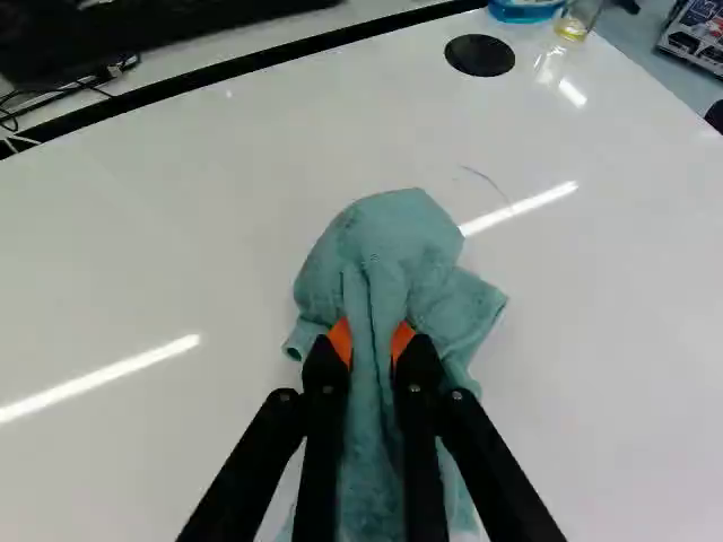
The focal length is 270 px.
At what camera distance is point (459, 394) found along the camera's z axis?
12.3 centimetres

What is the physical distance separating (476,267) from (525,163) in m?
0.138

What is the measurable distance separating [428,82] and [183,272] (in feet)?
1.125

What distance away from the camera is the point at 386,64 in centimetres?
33.8

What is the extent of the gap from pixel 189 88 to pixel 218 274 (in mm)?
265

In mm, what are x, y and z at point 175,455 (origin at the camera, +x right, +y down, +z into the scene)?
(-135, 120, 182)

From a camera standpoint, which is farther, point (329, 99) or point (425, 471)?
point (329, 99)

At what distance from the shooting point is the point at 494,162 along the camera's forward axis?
0.279 meters

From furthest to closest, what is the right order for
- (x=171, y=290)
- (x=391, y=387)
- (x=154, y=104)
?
1. (x=154, y=104)
2. (x=171, y=290)
3. (x=391, y=387)

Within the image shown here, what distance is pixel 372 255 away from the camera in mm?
152

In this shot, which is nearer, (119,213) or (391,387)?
(391,387)

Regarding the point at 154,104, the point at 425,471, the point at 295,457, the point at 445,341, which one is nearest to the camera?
the point at 425,471

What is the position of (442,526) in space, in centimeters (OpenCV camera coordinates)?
(2.1, 7.2, 7.8)

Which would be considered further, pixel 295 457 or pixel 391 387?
pixel 295 457

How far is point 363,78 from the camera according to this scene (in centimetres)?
32.8

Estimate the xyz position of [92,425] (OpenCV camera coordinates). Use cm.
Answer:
(-20.2, 10.4, 18.8)

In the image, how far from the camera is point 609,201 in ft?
0.854

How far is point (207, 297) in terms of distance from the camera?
22.4cm

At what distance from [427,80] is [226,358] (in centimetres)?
37.4

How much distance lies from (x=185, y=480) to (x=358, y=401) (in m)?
0.151

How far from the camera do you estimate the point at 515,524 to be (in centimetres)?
7.8

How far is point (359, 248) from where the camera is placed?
157mm

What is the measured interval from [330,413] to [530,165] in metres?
0.302
